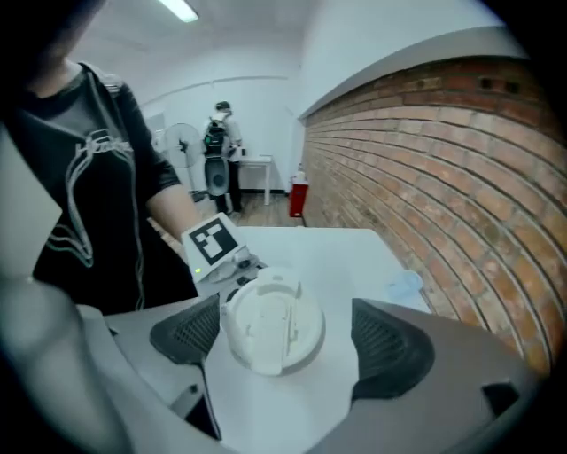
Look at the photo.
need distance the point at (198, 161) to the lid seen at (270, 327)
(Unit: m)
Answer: About 2.74 metres.
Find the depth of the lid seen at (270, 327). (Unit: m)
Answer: The lid seen at (270, 327) sits about 0.08 metres away.
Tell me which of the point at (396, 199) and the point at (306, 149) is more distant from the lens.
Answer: The point at (306, 149) is farther.
